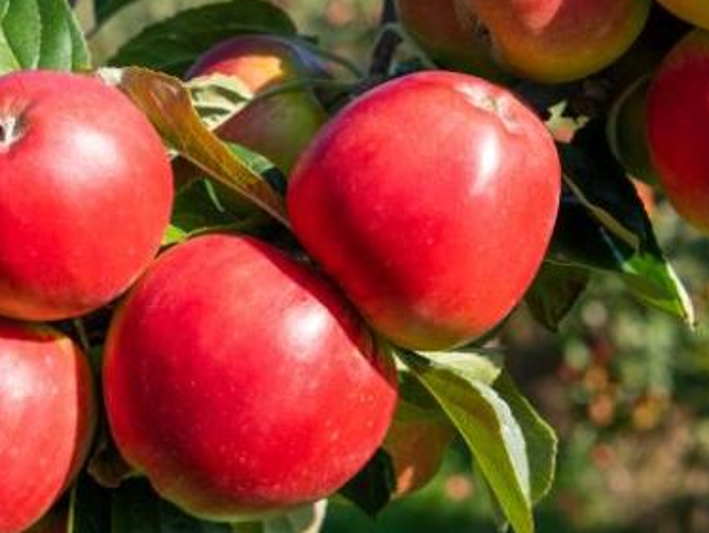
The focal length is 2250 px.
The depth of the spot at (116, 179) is 553 mm.
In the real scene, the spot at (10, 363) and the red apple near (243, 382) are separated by 61 mm, point to point.
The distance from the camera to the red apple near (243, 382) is 550 mm.
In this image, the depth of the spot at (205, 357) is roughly 548 mm.
